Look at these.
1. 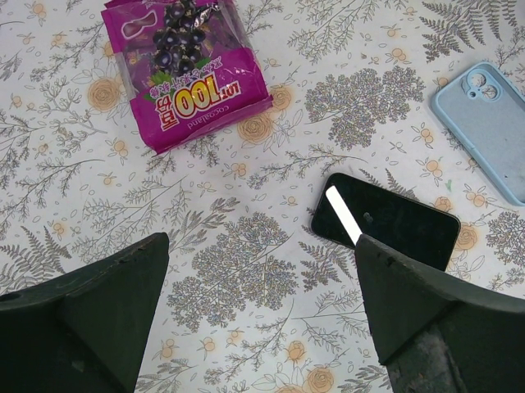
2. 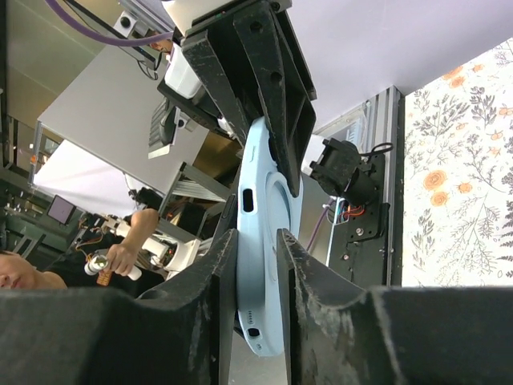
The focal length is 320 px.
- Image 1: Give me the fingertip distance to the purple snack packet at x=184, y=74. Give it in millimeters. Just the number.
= 205
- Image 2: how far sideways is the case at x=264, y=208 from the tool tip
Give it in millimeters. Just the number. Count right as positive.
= 5
